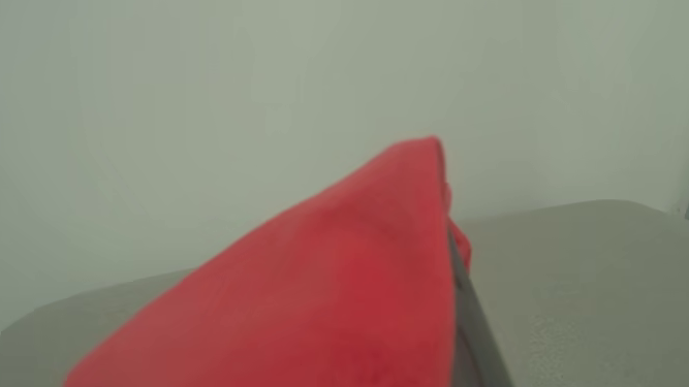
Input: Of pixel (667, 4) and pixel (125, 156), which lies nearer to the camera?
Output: pixel (125, 156)
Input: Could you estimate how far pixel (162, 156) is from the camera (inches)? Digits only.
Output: 29.0
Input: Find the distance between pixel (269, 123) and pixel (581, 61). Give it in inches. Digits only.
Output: 23.2
